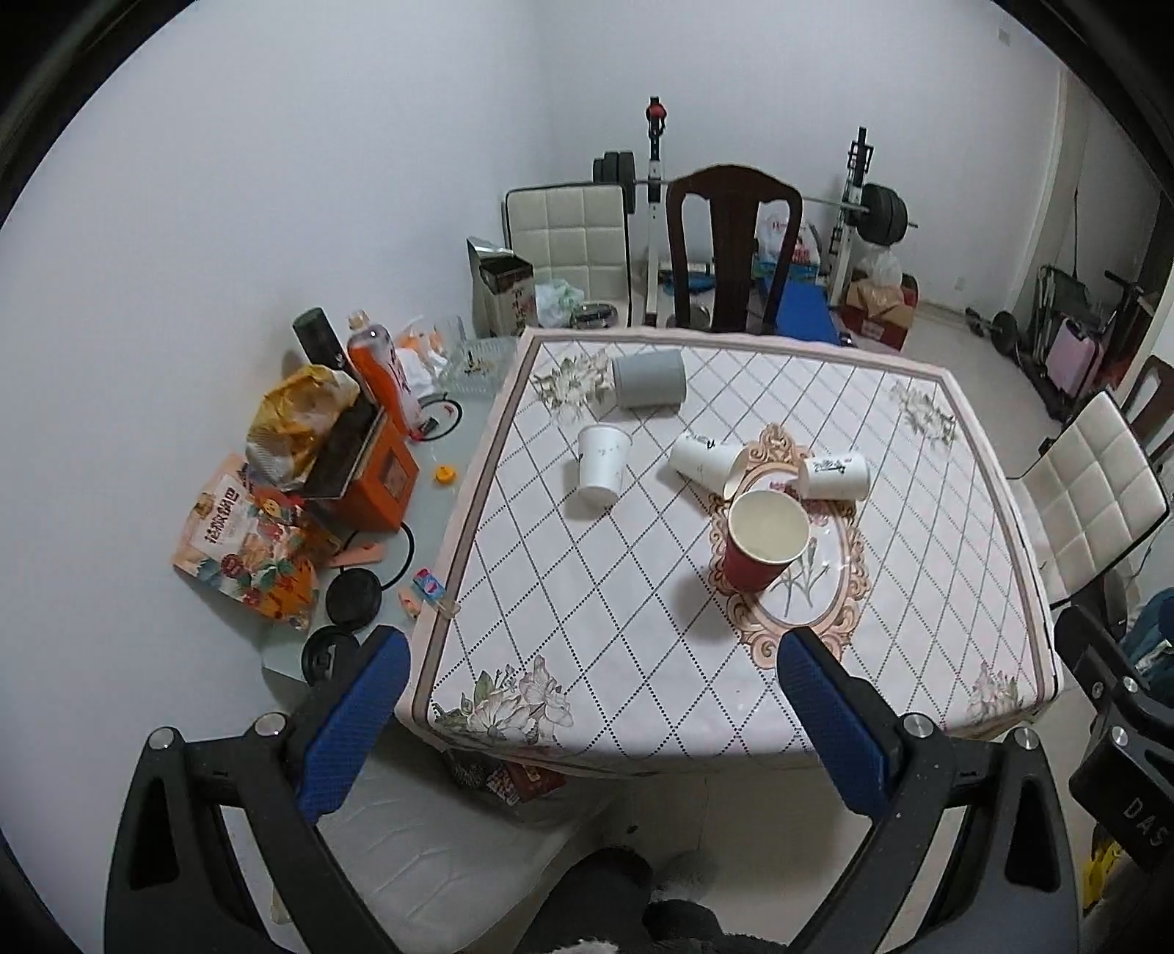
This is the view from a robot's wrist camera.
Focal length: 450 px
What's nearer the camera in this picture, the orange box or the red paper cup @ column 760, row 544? red paper cup
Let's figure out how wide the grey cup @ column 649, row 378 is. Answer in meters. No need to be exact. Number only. 0.10
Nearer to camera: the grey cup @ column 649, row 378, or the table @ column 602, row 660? table
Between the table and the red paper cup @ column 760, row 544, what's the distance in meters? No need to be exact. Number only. 0.21
